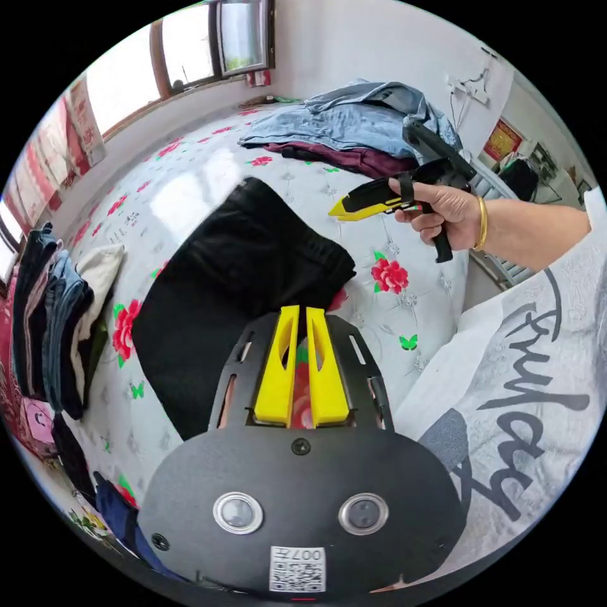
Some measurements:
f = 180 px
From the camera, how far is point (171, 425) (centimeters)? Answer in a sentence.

The distance from the camera to point (171, 425) comes out to 22.8cm.

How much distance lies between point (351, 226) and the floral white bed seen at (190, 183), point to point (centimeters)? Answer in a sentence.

The straight-line distance between point (351, 226) and the floral white bed seen at (190, 183) is 59.9cm.

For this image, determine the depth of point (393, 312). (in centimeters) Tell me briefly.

The camera sees point (393, 312) at a depth of 30.8cm.

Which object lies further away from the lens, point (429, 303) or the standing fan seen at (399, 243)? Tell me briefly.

I don't see any standing fan in this image.

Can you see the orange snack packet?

no

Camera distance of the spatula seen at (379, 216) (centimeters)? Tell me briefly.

I can't spot any spatula.

